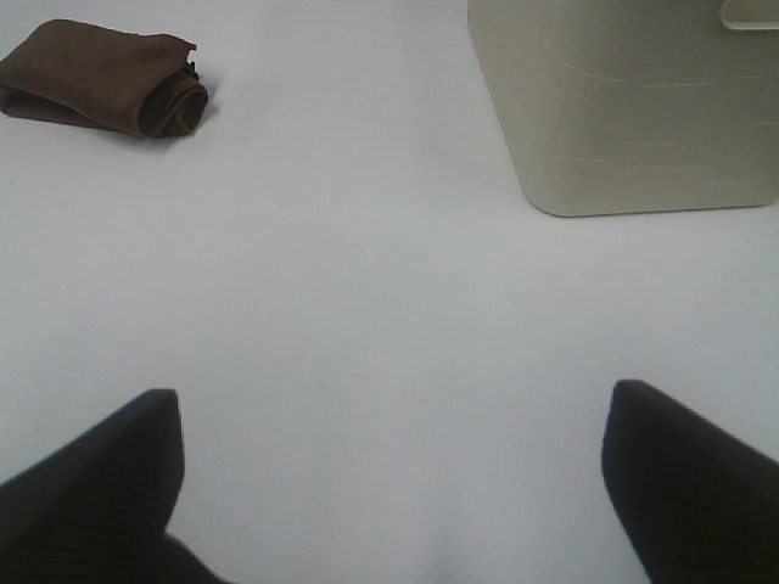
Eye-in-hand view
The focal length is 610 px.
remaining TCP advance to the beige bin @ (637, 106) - 28.6 centimeters
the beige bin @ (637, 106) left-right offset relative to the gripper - right by 15.9 centimeters
